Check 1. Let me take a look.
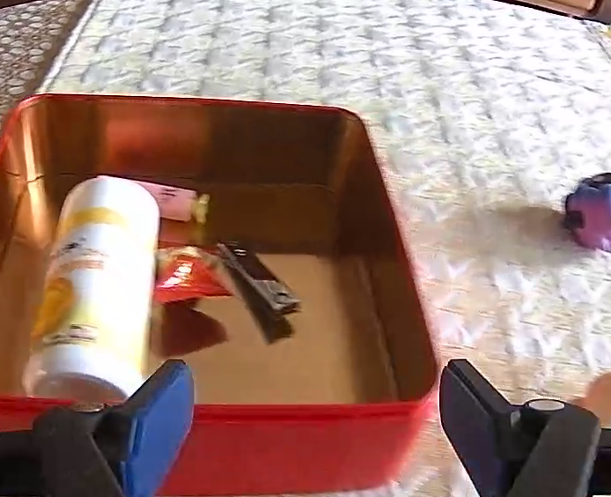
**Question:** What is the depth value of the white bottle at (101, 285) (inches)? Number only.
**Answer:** 9.7

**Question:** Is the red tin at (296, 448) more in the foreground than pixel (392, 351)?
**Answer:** yes

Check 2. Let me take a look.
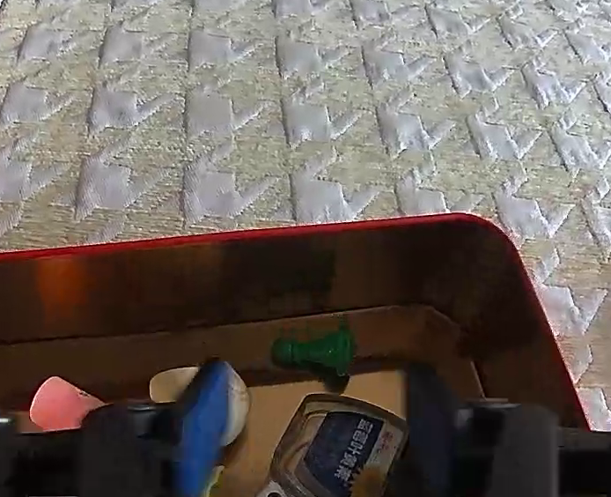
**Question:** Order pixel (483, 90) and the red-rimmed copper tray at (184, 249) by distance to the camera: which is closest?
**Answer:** red-rimmed copper tray at (184, 249)

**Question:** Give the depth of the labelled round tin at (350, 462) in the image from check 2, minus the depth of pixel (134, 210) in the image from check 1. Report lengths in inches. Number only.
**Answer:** -4.2

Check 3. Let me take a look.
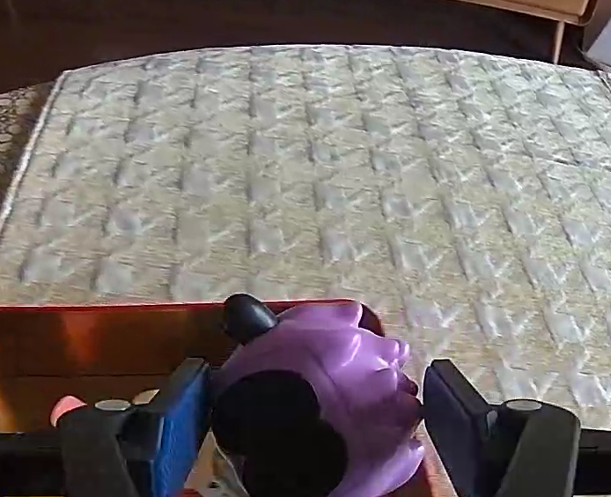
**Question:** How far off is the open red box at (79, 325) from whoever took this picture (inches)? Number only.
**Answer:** 10.6

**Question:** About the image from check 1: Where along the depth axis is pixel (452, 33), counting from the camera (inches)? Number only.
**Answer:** 23.0

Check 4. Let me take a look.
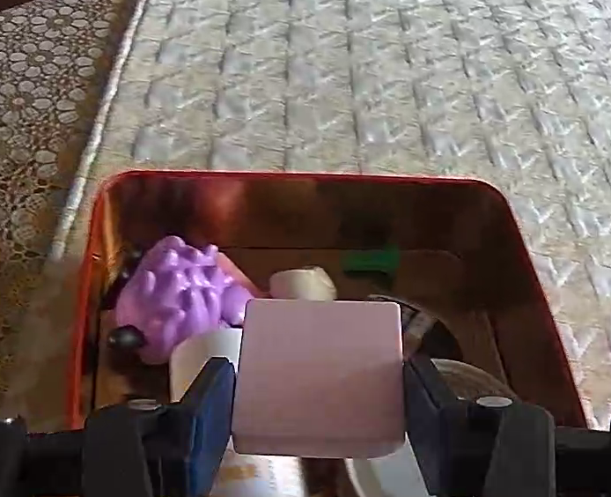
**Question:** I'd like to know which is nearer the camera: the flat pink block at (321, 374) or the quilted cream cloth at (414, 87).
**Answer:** flat pink block

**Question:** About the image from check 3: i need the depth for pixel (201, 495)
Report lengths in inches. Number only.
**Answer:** 10.4

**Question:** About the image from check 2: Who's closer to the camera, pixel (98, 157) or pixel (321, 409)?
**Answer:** pixel (321, 409)

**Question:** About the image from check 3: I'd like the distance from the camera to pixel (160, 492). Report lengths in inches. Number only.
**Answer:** 3.9

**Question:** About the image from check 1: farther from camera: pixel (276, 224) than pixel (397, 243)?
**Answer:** yes

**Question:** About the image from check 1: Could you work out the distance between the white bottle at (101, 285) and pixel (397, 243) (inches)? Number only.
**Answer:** 4.9

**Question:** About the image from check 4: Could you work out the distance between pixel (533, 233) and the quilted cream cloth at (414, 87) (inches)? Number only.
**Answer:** 5.4

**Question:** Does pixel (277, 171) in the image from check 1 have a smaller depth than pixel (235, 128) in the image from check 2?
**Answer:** no

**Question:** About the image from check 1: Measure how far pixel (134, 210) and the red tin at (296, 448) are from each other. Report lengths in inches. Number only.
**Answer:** 5.1

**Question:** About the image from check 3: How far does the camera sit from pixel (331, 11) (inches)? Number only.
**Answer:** 66.6

